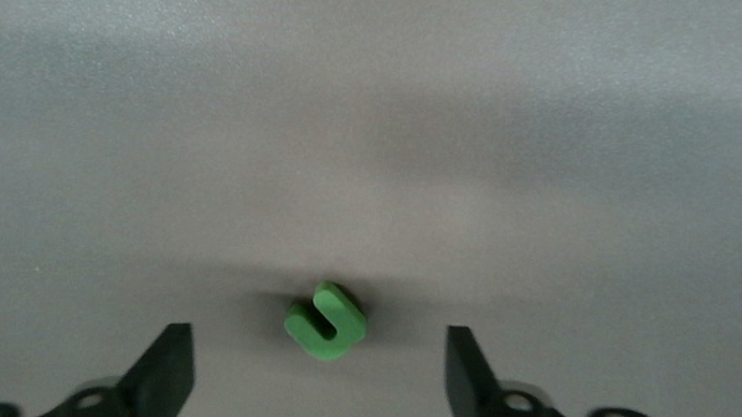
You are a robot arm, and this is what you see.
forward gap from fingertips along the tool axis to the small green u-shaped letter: 10 mm
